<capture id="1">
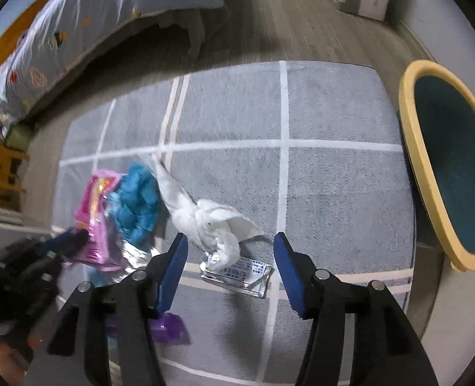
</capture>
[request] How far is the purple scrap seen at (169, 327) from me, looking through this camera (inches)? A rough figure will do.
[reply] 6
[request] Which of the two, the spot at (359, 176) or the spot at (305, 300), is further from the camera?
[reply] spot at (359, 176)
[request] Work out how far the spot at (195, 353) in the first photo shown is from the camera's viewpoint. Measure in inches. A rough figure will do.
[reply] 6
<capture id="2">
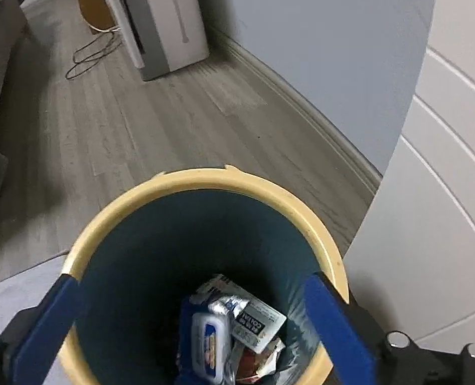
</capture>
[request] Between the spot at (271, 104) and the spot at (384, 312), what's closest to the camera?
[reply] spot at (384, 312)
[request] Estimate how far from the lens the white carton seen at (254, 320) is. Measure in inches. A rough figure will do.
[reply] 16
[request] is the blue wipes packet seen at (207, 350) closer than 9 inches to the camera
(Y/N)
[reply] N
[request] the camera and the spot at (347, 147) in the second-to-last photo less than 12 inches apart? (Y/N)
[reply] Y
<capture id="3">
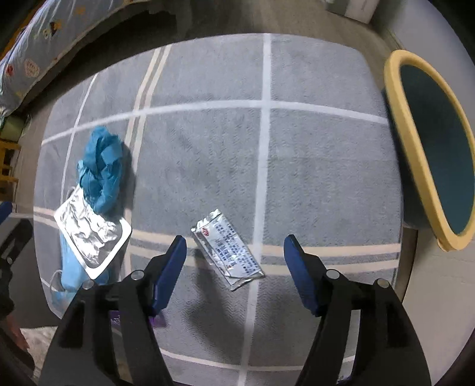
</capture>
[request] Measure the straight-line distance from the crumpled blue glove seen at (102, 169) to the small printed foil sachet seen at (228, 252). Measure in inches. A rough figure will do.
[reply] 5
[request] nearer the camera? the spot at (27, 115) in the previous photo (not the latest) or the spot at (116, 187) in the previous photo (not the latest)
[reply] spot at (116, 187) in the previous photo (not the latest)
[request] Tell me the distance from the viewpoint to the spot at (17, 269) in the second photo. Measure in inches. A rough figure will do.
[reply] 22
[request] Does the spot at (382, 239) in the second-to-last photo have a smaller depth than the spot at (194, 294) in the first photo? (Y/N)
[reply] N
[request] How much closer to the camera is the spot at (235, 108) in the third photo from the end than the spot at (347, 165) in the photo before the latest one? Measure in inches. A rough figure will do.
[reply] 16
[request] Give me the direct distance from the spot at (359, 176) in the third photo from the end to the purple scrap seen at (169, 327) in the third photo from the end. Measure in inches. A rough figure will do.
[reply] 9
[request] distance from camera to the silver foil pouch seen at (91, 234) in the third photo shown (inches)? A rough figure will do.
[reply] 5
